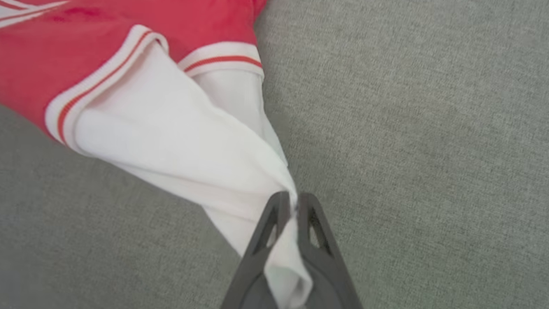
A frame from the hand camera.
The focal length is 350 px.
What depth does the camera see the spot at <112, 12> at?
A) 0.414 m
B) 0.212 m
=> B
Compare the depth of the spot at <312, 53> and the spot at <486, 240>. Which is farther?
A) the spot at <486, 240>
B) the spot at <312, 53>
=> B
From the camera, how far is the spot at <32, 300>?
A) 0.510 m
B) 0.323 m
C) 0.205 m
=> C
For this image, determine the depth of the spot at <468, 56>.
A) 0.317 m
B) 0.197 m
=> B
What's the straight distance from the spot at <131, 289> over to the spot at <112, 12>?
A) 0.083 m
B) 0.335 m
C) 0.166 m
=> C
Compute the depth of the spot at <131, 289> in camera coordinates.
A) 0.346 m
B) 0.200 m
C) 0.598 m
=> B
